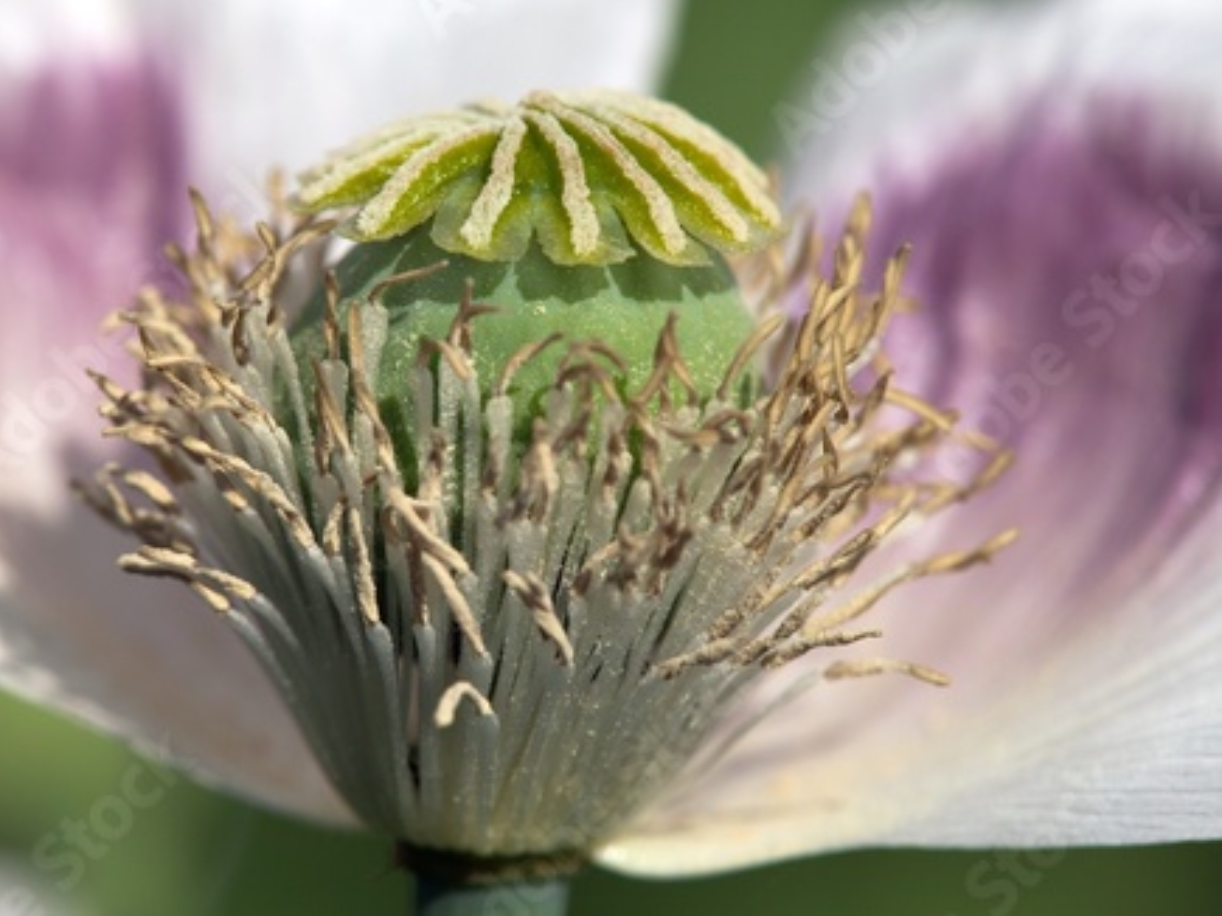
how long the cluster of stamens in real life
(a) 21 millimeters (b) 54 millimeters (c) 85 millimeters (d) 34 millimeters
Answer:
d
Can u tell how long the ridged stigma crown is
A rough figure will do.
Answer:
17 millimeters
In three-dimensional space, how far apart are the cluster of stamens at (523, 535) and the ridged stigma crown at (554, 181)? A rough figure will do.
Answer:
13 millimeters
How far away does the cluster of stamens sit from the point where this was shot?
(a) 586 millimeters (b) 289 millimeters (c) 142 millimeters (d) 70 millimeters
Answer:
c
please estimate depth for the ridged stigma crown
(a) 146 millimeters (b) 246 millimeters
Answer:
a
